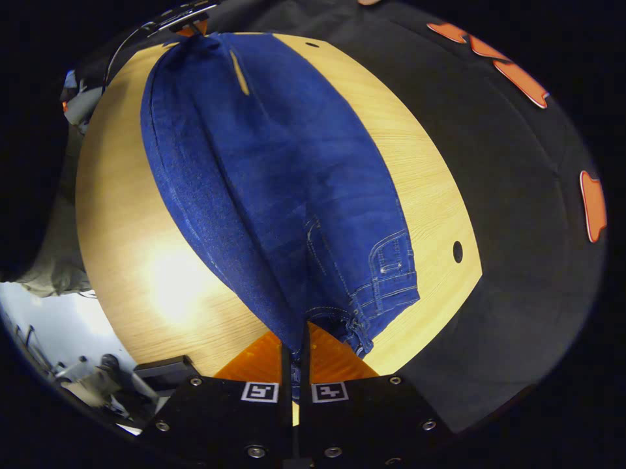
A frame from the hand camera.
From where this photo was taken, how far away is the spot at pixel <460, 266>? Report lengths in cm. 39.0 cm
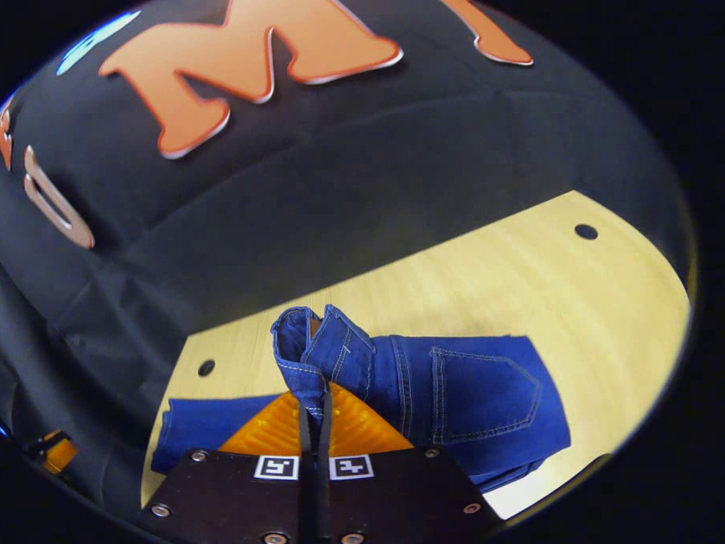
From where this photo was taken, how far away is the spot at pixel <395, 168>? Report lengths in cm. 37.9 cm
